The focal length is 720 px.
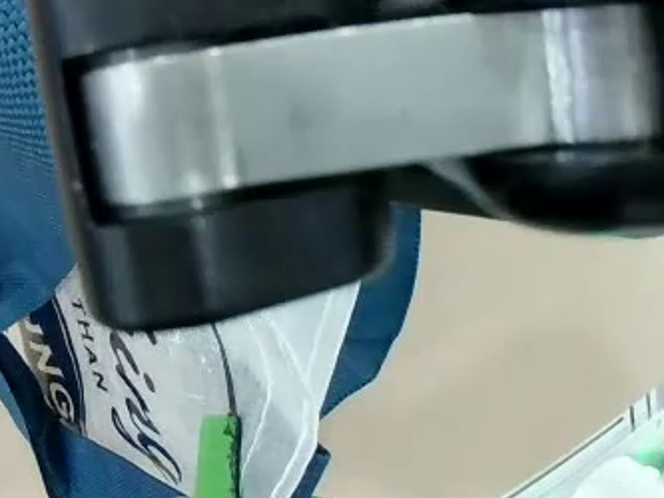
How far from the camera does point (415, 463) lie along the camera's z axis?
1.546ft

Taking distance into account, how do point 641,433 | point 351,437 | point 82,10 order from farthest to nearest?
point 641,433
point 351,437
point 82,10

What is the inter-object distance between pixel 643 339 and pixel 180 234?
0.574 meters

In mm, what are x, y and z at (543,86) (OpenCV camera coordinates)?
(18, -14, 59)

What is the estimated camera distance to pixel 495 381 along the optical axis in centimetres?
49.0

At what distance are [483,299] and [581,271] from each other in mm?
92

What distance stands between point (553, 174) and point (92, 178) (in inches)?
1.57

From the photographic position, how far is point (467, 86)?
0.058 m

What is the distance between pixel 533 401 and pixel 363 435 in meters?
0.142

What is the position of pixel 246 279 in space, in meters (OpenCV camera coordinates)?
(-0.007, 0.003, 0.059)

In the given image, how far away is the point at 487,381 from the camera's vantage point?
48.6 centimetres

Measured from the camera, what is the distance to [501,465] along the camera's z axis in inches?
20.04

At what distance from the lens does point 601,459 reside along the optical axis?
76.6cm

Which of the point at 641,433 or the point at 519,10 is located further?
the point at 641,433

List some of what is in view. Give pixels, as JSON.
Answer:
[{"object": "navy handle", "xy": [16, 244]}]

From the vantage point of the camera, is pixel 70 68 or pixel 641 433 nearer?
pixel 70 68

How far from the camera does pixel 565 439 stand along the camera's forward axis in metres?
0.536

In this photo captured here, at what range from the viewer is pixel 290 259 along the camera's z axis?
0.197 feet
